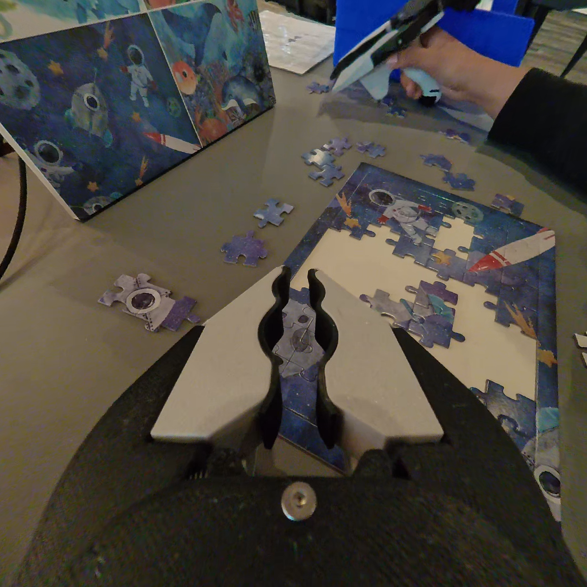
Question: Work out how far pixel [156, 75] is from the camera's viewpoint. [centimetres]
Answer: Around 27.7 centimetres.

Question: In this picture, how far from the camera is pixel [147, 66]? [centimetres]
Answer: 26.8 centimetres from the camera.

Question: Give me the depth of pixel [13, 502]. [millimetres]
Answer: 144 millimetres or so.

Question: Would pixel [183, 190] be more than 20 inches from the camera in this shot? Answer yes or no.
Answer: no

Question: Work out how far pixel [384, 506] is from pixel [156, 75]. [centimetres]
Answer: Roughly 35.4 centimetres.

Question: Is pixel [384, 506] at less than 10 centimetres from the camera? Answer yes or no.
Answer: yes

